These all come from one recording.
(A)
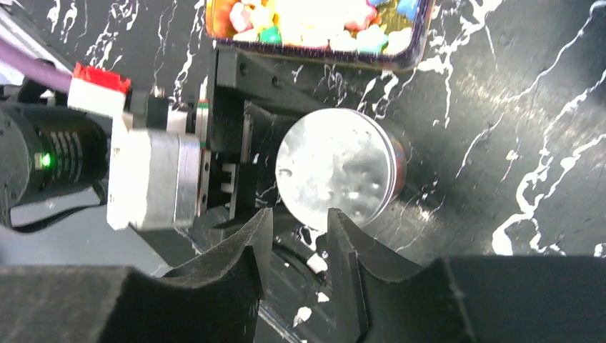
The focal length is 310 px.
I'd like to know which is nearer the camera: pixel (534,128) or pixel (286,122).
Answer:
pixel (534,128)
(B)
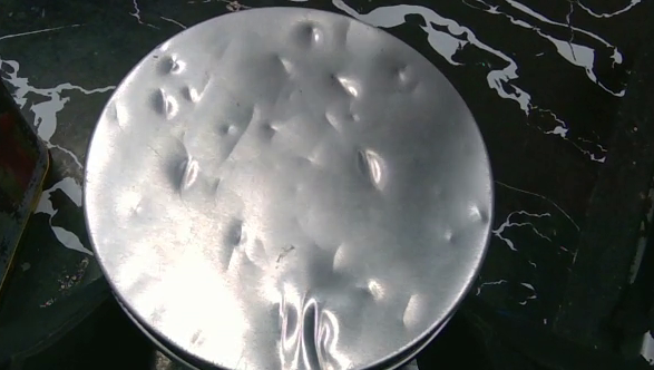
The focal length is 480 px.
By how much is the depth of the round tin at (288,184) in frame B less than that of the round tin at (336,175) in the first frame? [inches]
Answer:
4 in
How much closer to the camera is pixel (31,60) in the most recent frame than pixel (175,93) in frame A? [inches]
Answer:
7 in
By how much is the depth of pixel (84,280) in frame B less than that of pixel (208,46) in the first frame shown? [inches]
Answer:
7 in
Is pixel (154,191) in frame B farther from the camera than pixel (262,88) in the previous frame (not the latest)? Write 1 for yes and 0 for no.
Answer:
0
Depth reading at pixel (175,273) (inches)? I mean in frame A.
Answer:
3 in
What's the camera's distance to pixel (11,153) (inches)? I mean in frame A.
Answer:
6 in
